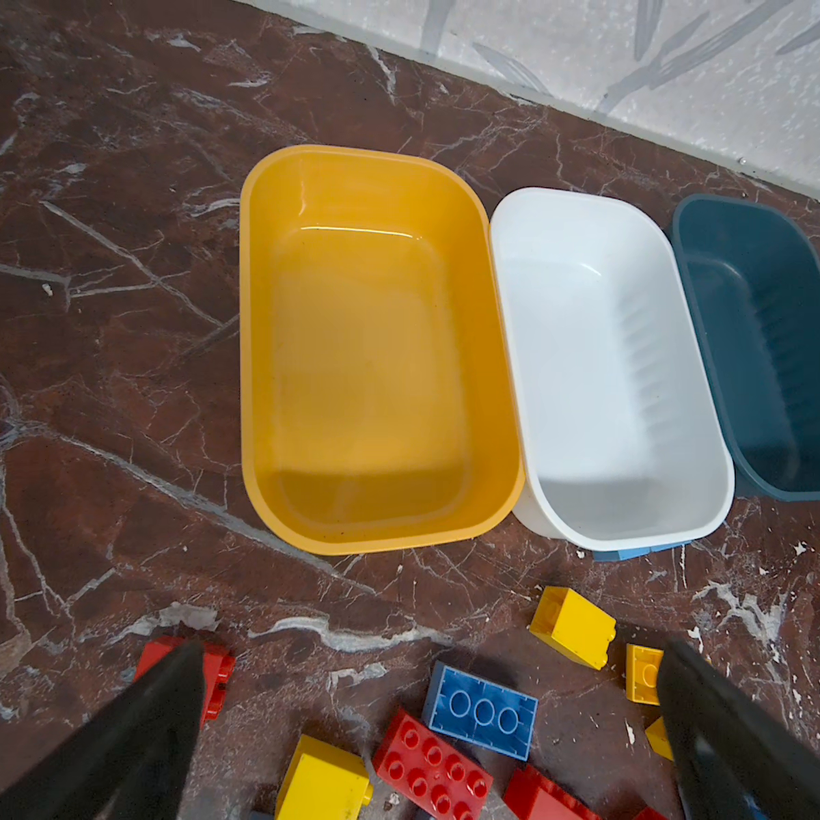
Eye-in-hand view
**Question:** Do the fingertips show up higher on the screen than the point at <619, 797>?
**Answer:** Yes

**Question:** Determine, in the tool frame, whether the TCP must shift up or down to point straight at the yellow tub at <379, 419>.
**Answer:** Down

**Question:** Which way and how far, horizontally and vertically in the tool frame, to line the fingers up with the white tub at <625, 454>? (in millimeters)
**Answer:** Right: 165 millimeters / down: 113 millimeters

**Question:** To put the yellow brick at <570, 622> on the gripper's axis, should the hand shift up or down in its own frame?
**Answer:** Down

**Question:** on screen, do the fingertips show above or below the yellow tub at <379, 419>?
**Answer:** Below

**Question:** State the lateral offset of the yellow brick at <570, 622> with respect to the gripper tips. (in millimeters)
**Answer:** Right: 94 millimeters

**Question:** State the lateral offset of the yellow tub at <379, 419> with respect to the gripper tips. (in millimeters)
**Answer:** Left: 32 millimeters

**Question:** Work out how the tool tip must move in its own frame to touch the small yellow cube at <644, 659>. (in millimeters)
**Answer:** Right: 152 millimeters / down: 201 millimeters / forward: 149 millimeters

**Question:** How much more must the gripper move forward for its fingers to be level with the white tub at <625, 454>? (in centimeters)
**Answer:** 25.8 centimeters

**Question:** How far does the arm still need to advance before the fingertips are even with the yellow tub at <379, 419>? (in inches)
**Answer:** 9.0 inches

